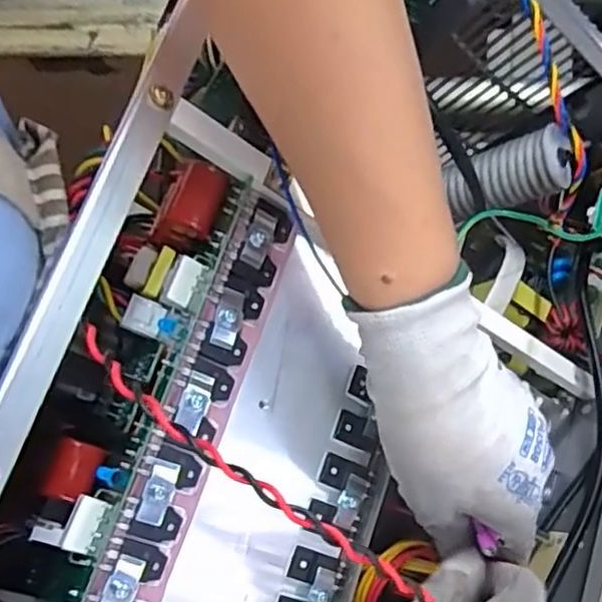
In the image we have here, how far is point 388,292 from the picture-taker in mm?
241

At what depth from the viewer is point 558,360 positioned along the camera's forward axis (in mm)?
378

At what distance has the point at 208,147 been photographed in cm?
31.1

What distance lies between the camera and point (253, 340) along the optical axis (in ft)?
1.006

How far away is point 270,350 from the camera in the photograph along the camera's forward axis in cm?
31.2

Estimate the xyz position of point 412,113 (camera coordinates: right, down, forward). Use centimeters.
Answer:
(4.1, -6.0, 24.3)

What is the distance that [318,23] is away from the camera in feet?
0.763

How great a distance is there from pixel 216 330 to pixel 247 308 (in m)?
0.019

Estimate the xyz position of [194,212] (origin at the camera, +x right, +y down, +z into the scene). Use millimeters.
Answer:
(-47, -36, 348)

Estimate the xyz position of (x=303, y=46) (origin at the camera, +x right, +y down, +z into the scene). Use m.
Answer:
(0.004, -0.077, 0.240)

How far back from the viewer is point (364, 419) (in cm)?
31.5

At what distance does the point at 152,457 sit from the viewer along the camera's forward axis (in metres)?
0.270

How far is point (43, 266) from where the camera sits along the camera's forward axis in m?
0.282
